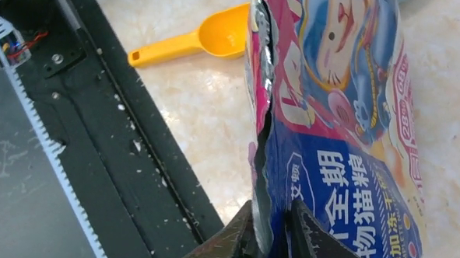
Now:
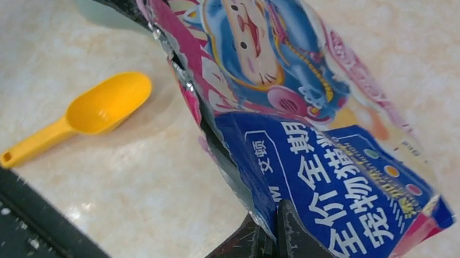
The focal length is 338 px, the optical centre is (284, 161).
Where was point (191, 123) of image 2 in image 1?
hidden
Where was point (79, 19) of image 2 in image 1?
out of view
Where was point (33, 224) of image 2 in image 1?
[139, 127]
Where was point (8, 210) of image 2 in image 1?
[123, 107]
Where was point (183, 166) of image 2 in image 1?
hidden
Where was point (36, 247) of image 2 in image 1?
[139, 150]
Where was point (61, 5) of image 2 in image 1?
out of view
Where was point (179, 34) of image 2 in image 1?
moved
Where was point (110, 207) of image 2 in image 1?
[212, 135]
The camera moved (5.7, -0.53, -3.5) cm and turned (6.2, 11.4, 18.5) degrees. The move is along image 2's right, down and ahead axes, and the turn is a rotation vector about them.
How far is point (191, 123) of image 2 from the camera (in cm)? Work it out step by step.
Match in image 1: hidden, so can't triangulate
Depth ≈ 48.6 cm
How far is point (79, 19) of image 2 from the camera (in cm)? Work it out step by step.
Match in image 1: out of view, so can't triangulate
Depth ≈ 52.2 cm
